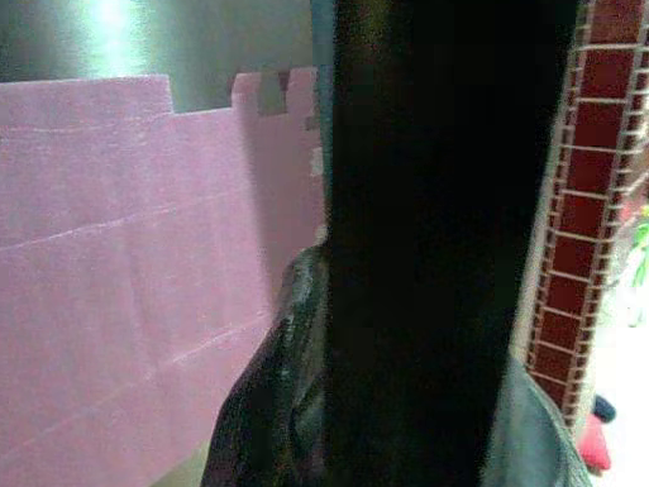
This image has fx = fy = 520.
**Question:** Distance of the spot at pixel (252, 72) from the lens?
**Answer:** 57 cm

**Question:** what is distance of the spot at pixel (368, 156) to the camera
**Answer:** 6 cm

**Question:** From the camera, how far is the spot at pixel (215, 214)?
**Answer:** 55 cm

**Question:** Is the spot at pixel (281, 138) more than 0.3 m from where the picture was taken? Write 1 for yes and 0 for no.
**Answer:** 1

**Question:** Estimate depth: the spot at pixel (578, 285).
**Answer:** 61 cm

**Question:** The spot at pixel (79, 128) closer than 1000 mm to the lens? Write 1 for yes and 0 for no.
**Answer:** 1

